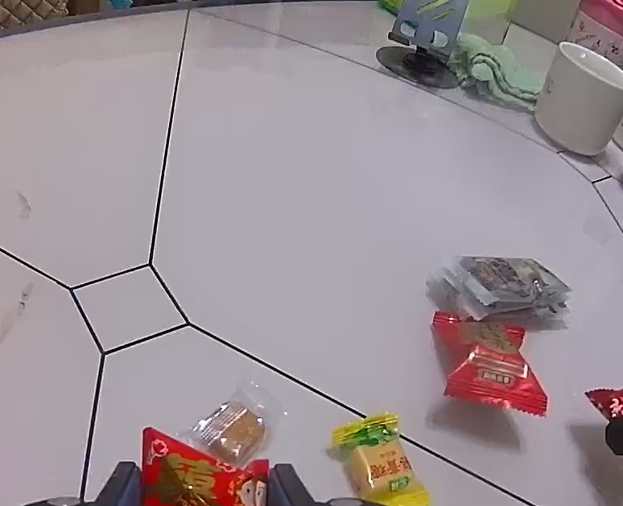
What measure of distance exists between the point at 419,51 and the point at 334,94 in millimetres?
159

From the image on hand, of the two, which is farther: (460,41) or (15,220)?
(460,41)

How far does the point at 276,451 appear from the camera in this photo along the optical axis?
24.6cm

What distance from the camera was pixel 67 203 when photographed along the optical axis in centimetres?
33.2

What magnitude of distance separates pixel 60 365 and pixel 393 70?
44.1cm

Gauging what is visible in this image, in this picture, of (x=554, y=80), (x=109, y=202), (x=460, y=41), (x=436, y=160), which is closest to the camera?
(x=109, y=202)

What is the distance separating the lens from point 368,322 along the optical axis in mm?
316

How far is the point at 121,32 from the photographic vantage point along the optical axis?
0.525m

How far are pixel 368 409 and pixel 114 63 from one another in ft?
1.184

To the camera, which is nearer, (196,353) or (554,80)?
(196,353)

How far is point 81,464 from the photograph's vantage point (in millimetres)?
219

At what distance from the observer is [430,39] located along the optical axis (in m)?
0.541

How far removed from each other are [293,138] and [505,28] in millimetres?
406

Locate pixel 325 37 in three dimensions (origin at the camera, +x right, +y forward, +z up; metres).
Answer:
(0.021, 0.605, 0.227)

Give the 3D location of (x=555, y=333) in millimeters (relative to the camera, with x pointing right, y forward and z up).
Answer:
(152, 347, -45)

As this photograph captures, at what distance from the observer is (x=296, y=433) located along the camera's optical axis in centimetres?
25.6

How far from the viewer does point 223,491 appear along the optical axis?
5.49 inches

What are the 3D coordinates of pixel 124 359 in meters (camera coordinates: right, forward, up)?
(-0.085, 0.262, -0.049)

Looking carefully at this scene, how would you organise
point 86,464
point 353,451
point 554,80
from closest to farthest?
point 86,464, point 353,451, point 554,80

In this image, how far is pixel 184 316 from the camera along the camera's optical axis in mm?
290

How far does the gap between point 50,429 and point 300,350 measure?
125mm

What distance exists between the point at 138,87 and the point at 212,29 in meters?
0.153

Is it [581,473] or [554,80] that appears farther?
[554,80]
